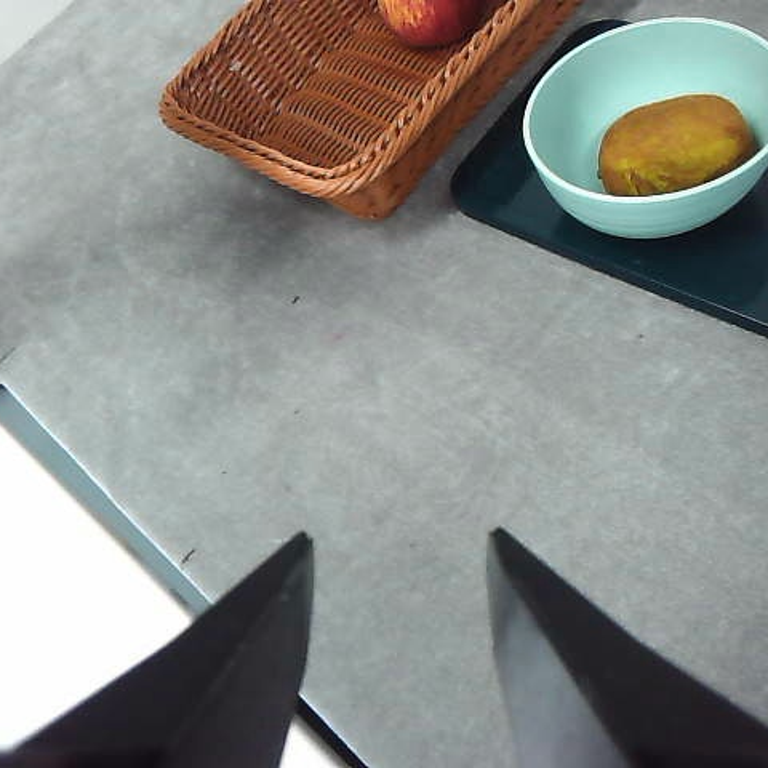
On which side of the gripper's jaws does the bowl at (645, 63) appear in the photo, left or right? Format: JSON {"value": "right"}
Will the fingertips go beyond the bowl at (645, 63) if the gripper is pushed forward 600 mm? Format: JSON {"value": true}
